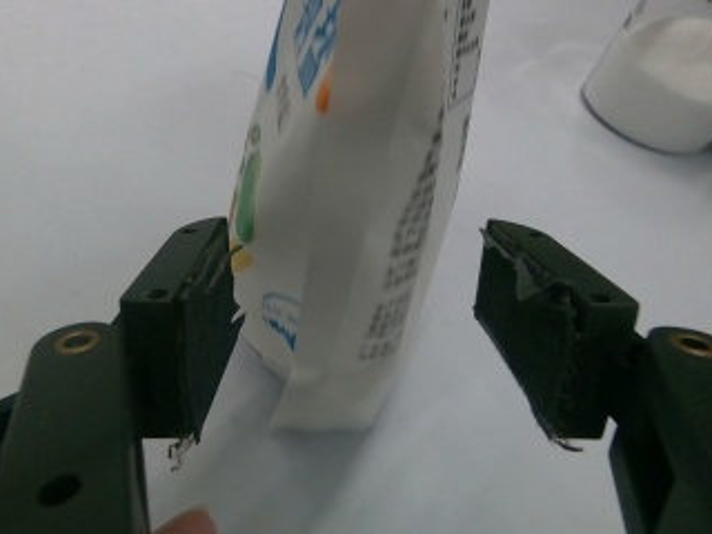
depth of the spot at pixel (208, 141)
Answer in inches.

8.1 inches, roughly.

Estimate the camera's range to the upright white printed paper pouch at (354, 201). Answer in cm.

7.9 centimeters.

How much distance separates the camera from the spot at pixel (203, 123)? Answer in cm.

Estimated at 21.4 centimeters.

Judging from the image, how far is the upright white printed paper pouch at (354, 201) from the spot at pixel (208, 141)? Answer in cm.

They're about 15.0 centimeters apart.

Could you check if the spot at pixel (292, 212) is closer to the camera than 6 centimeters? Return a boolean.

false

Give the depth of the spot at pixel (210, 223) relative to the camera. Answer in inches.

3.7 inches from the camera.

